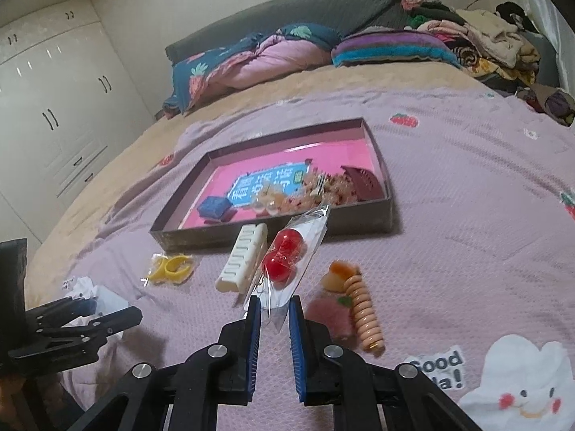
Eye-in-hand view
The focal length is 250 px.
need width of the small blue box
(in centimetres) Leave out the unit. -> 4.1
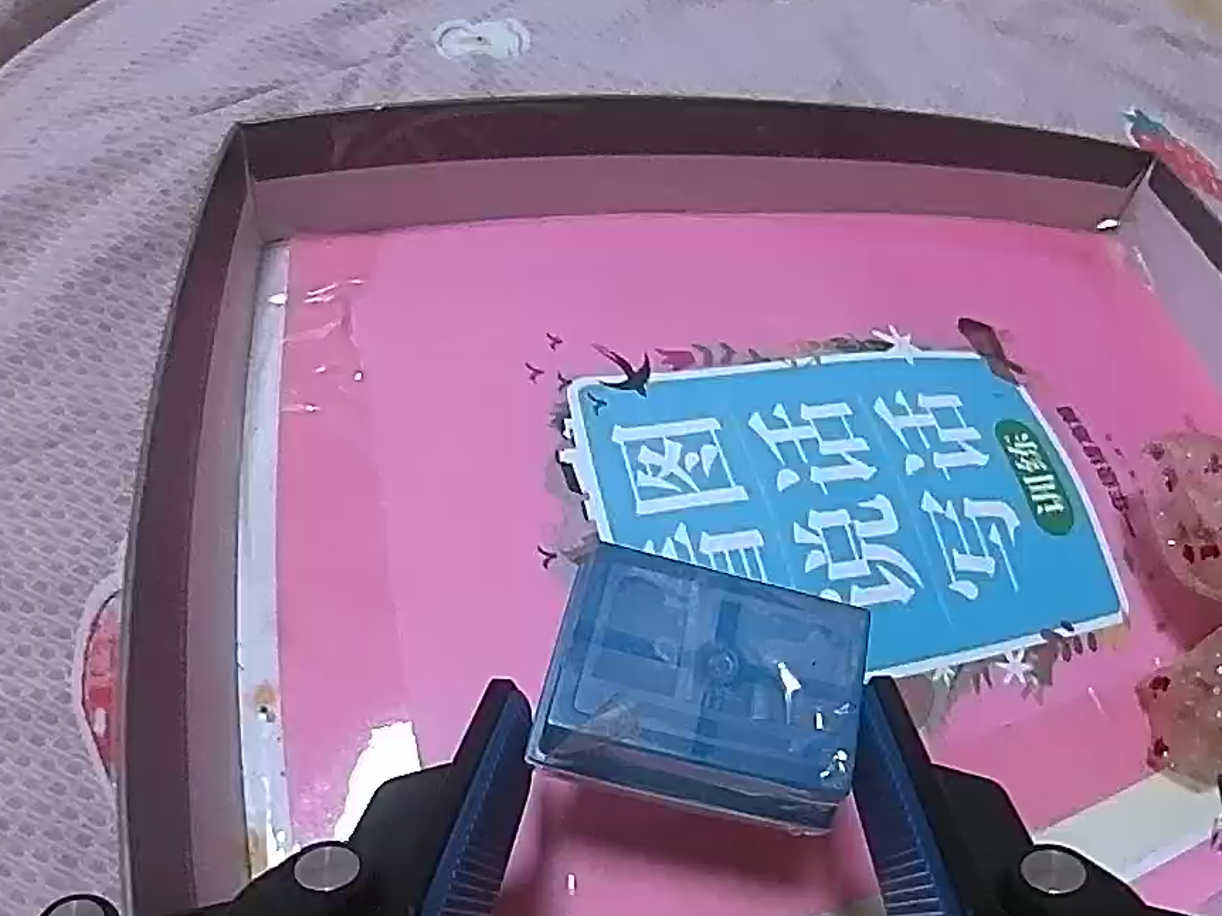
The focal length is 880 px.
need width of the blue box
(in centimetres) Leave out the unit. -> 4.0
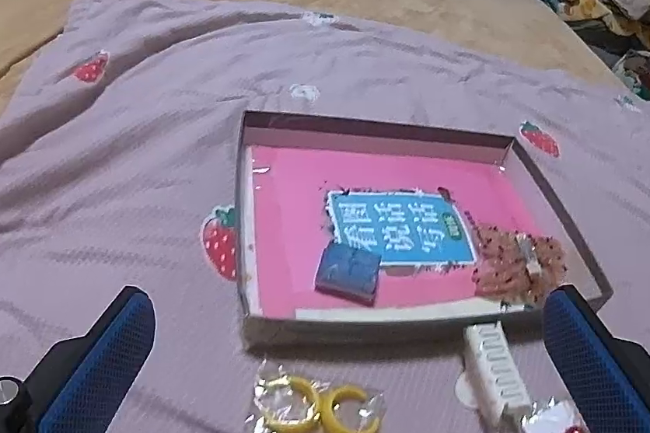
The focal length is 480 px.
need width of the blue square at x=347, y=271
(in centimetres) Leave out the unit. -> 4.4
